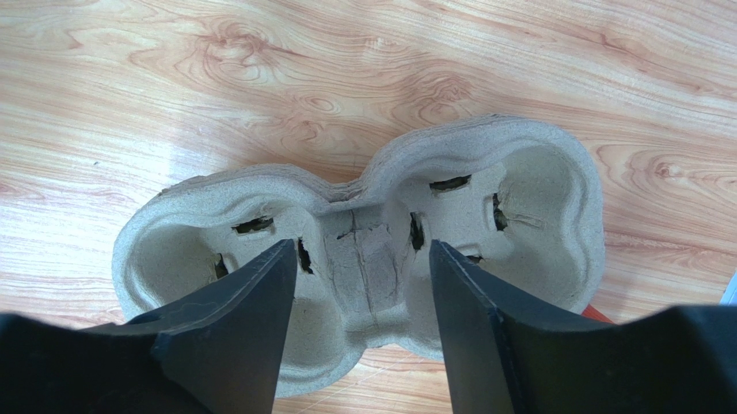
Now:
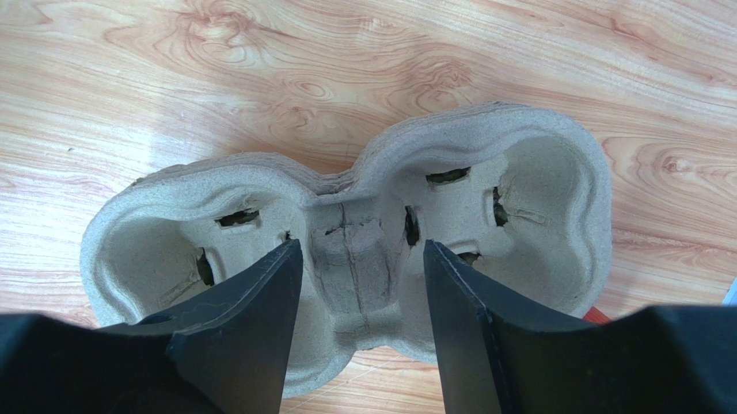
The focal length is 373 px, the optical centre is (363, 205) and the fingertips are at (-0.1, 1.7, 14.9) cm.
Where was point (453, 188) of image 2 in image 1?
[455, 195]
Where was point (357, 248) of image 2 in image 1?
[367, 251]
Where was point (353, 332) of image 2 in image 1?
[363, 330]
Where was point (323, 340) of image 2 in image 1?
[335, 339]
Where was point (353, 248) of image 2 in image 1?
[363, 251]
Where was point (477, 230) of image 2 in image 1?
[478, 234]
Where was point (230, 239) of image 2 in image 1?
[246, 245]
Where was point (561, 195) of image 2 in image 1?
[555, 200]
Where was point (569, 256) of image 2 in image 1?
[565, 257]
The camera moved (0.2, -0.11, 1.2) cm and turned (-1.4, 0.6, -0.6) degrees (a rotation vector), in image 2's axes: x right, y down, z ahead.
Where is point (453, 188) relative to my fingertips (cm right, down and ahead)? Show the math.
Match in image 1: (455, 195)
Lens distortion: small
Corrected for the turn = (455, 195) rotated by (1.4, -0.6, 0.6) degrees = (451, 187)
Parallax in x = 451 - 453 = -2 px, too small to triangulate
Depth ≈ 19.2 cm
Right of the camera = (x - centre x) × depth / focal length = (453 - 363) × 19.2 / 373 = 4.6 cm
Down from the camera = (y - centre y) × depth / focal length = (188 - 205) × 19.2 / 373 = -0.9 cm
From the fingertips = (right, down, depth) - fingertips = (4.6, -0.9, 19.2) - (-0.1, 1.7, 14.9) = (4.7, -2.6, 4.3) cm
Would the fingertips close on that exact spot? no
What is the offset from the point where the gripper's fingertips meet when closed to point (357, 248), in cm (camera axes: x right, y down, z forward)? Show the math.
Match in image 1: (367, 251)
Lens distortion: small
Corrected for the turn = (367, 251) rotated by (1.4, -0.6, 0.6) degrees = (363, 242)
Parallax in x = 363 - 357 = 6 px, too small to triangulate
Depth ≈ 13.9 cm
Right of the camera = (x - centre x) × depth / focal length = (357 - 363) × 13.9 / 373 = -0.2 cm
Down from the camera = (y - centre y) × depth / focal length = (248 - 205) × 13.9 / 373 = 1.6 cm
From the fingertips = (right, down, depth) - fingertips = (-0.2, 1.6, 13.9) - (-0.1, 1.7, 14.9) = (-0.1, -0.1, -1.0) cm
Would the fingertips close on that exact spot? yes
